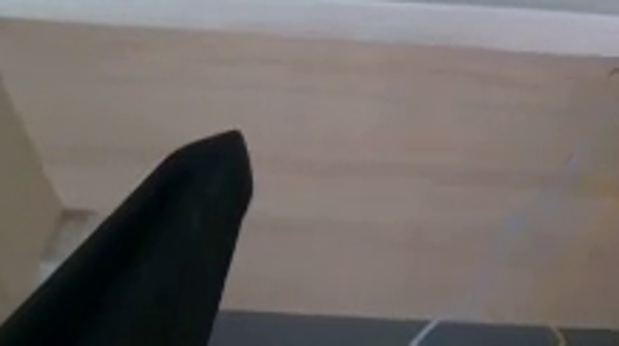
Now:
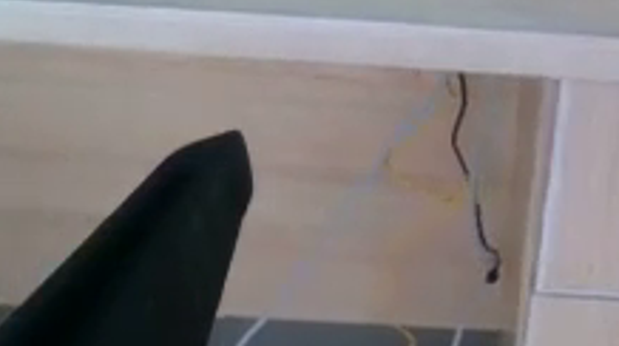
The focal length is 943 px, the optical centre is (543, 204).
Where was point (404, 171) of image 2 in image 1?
[573, 174]
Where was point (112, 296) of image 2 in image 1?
on the gripper
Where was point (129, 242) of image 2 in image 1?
on the gripper
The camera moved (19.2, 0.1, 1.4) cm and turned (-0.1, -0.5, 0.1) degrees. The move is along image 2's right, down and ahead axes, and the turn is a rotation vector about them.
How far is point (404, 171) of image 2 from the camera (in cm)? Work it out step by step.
In image 1: (573, 174)
Lens distortion: small
Without the rotation = (573, 174) rotated by (0.1, 0.5, -0.1) degrees = (581, 172)
Parallax in x = 581 − 404 = 177 px
Pixels from centre = 581 − 543 = 38 px
Depth = (focal length × move right − pixels from centre × move ahead) / parallax = (943 × 19.2 − 38 × 1.4) / 177 = (18105.6 − 53.2) / 177 = 18052.4 / 177 = 102.0 cm
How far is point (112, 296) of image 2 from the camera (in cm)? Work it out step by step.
In image 1: it moves with the camera, so can't triangulate
Depth ≈ 9.7 cm
